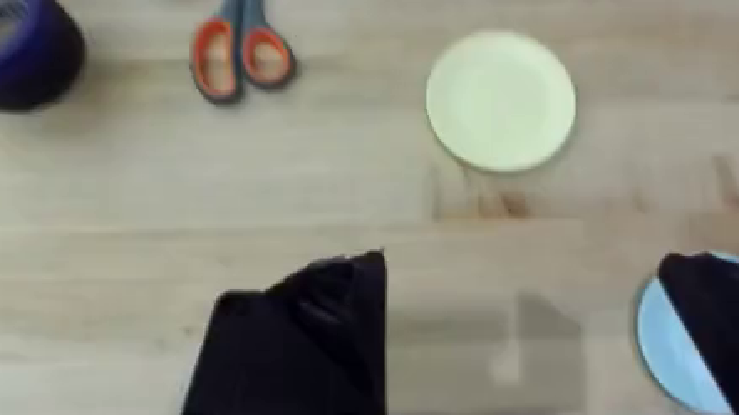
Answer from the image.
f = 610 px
> please estimate depth for the yellow plate at (501, 99)
No need to be exact.
47 cm
> Let me check the distance from the yellow plate at (501, 99) to the blue plate at (669, 353). No need to be exact.
22 cm
> Distance of the blue plate at (669, 353) from the lens? No need to be exact.
42 cm
> Checking: how far is pixel (429, 178) from my camera right now? No need to be exact.
46 cm
> Estimate depth: pixel (99, 121). No need to be exact.
47 cm
> I need to know which is nearer the camera, pixel (188, 9) or pixel (491, 352).
pixel (491, 352)
> Of pixel (434, 407) and pixel (210, 4), which has the smaller depth?
pixel (434, 407)
